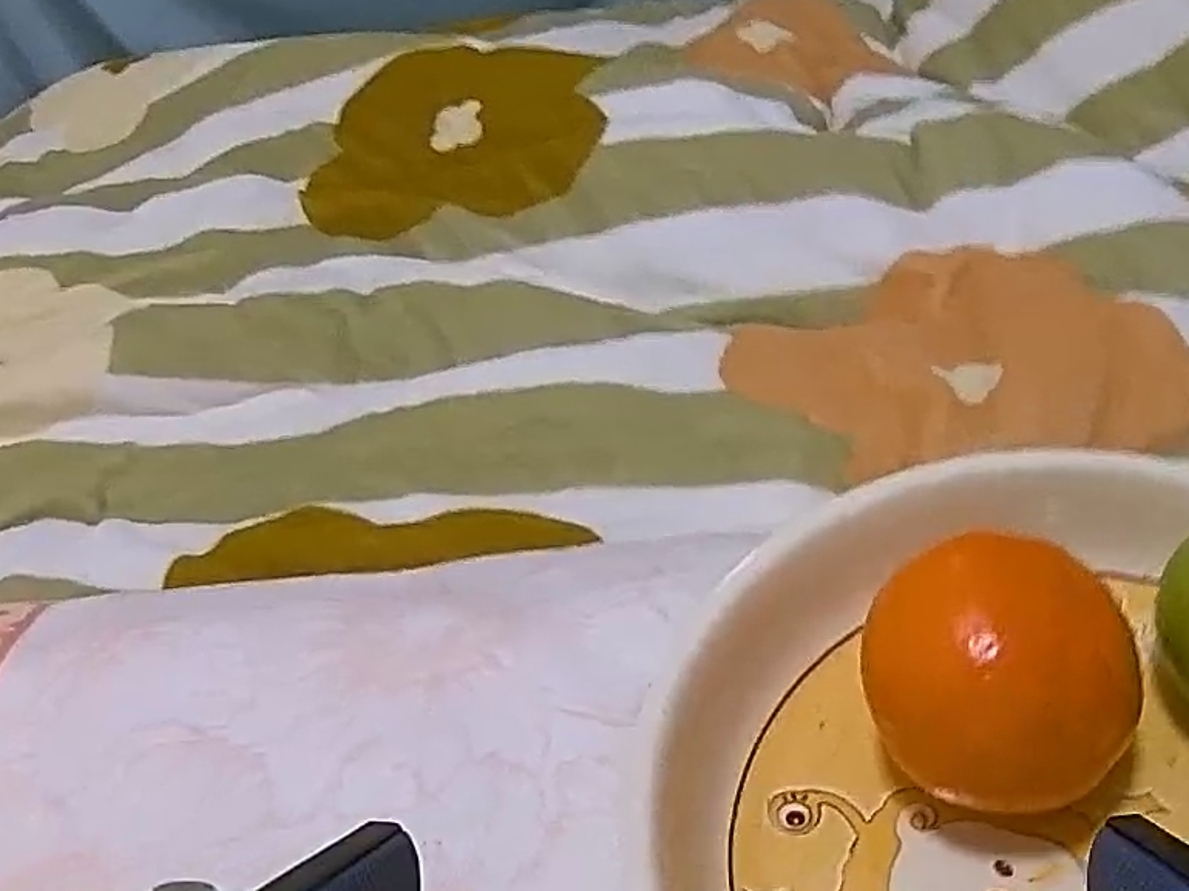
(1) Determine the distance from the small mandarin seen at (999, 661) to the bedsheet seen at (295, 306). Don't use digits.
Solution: Sixty-five centimetres
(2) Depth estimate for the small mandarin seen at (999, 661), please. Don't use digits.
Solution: Twenty-two centimetres
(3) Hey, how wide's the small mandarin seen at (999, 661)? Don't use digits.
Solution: Six centimetres
